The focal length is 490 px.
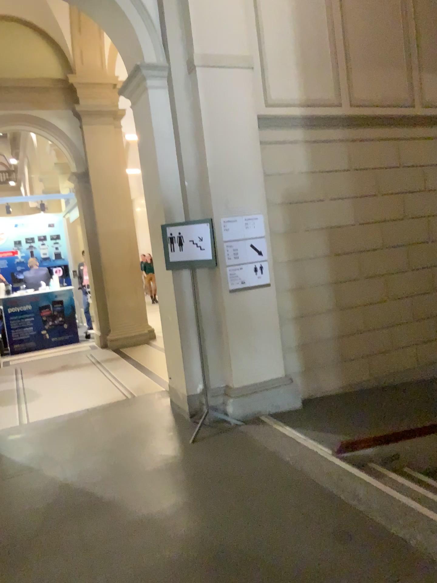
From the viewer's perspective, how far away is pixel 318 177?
4.88 m

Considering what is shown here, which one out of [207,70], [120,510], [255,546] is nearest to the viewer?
[255,546]

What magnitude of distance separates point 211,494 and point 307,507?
0.63 meters

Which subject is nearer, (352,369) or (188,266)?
(188,266)

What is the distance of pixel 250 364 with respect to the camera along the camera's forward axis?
176 inches

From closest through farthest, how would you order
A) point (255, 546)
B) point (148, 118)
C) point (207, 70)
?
1. point (255, 546)
2. point (207, 70)
3. point (148, 118)

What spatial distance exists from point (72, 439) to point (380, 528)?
2813 mm

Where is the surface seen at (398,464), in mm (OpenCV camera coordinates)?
(1332, 1301, 3619)

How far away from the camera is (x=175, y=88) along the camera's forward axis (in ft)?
14.3

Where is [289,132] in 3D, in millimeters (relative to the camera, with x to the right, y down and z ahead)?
(681, -1539, 4746)

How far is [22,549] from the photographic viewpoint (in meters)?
2.76

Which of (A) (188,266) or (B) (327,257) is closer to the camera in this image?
(A) (188,266)

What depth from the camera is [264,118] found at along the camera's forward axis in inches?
182

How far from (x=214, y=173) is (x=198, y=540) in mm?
2915

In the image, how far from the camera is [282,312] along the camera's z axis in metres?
4.64

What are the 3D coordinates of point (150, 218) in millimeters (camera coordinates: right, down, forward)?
(-654, -672, 4594)

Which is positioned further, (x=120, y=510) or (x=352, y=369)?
(x=352, y=369)

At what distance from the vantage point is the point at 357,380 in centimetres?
496

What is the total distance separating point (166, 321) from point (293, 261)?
1.39 meters

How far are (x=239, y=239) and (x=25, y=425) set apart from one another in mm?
2820

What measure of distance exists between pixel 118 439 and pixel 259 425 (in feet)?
4.05

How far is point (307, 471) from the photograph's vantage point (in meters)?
3.24

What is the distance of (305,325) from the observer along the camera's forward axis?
486 cm
